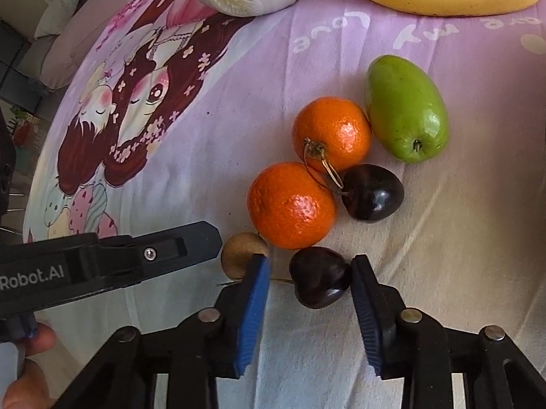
Question: Is this statement true or false: the orange at (291, 206) is not to the right of the green mango?
Answer: True

Question: Viewed in portrait after an anticlockwise quarter-turn, does the green mango lie toward the top or bottom?
Answer: Top

